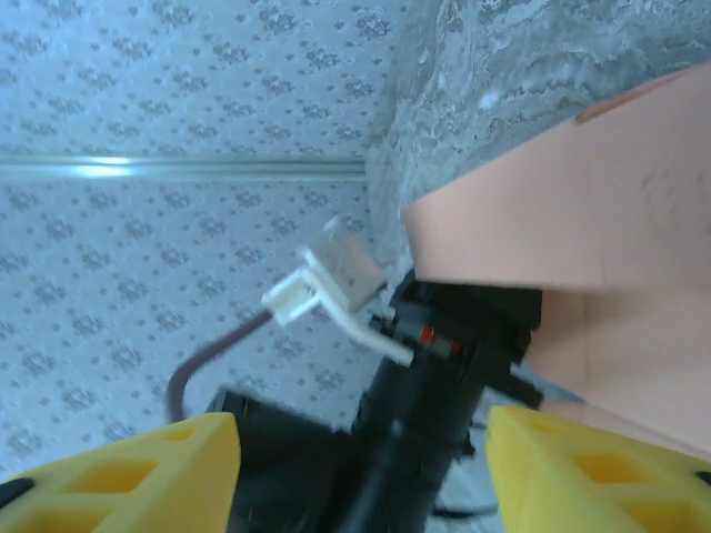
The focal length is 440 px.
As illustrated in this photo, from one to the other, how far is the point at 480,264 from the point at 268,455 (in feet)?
0.399

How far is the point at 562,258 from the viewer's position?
0.349ft

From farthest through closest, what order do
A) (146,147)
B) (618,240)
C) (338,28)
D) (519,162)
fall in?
(146,147)
(338,28)
(519,162)
(618,240)

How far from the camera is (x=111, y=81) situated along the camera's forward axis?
63.5cm

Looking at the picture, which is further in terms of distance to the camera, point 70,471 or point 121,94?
point 121,94

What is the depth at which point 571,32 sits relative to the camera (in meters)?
0.252

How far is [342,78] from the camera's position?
671 mm

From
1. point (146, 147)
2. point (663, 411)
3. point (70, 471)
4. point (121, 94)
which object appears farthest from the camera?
point (146, 147)

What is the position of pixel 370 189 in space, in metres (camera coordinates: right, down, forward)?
(0.024, -0.141, 0.789)

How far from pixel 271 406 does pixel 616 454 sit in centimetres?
16.0

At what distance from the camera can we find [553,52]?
268 mm

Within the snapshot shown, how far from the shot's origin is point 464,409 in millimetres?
217

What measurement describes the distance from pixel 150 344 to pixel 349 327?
612mm

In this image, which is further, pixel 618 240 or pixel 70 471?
pixel 618 240

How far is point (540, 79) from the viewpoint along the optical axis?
283 mm

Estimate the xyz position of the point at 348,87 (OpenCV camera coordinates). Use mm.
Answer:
(-14, -287, 690)

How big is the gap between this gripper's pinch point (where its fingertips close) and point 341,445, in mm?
127

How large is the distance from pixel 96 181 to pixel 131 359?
0.342m

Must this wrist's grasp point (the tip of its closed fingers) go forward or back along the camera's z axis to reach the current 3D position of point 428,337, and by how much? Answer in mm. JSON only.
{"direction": "forward", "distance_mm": 99}

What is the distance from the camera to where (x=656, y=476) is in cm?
6.3

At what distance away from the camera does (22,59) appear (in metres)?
0.584

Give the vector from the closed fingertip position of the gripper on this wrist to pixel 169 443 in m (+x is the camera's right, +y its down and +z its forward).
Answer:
(-0.034, -0.004, -0.018)

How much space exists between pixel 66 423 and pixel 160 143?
0.482 m

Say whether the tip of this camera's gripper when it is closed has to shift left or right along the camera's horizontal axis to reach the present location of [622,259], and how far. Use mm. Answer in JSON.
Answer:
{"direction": "right", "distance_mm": 53}

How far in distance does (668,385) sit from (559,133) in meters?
0.162

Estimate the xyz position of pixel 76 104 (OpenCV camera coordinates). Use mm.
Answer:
(-437, -252, 667)
